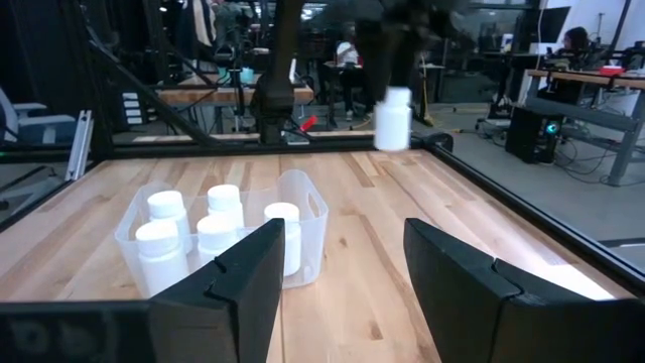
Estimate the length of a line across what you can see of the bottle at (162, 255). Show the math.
Real size ~ 3.7 cm
Edges: (140, 262), (183, 249)
Size in pixels = sqrt((183 - 140)**2 + (262 - 249)**2) = 45 px
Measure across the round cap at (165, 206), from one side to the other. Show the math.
Real size ~ 2.4 cm
Edges: (163, 192), (168, 217)
Size in pixels = sqrt((168 - 163)**2 + (217 - 192)**2) = 25 px
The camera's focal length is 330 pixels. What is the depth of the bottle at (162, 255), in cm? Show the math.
Distance = focal length * real size / size in pixels = 330 * 3.7 / 45 = 27.1 cm
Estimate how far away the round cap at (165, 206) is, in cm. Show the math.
Distance = focal length * real size / size in pixels = 330 * 2.4 / 25 = 31.7 cm
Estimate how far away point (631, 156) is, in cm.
266.7
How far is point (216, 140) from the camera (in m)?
0.734
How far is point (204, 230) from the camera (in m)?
0.299
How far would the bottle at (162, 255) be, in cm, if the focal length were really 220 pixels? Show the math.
Distance = focal length * real size / size in pixels = 220 * 3.7 / 45 = 18.1 cm
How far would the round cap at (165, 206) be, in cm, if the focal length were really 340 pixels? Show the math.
Distance = focal length * real size / size in pixels = 340 * 2.4 / 25 = 32.6 cm
